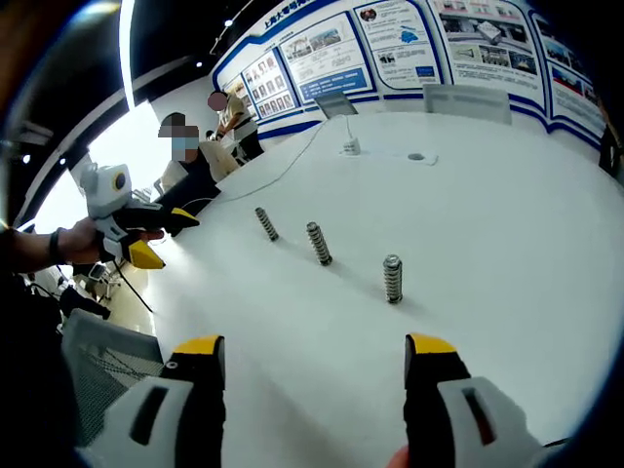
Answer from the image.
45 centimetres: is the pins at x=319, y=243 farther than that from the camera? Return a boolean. False
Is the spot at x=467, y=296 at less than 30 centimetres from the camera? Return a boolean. True
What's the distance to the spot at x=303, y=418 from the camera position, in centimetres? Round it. About 12 centimetres
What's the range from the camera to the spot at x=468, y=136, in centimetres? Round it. About 42 centimetres
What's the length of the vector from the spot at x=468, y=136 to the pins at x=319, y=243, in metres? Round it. About 0.57 metres
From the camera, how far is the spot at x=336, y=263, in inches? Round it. About 10 inches
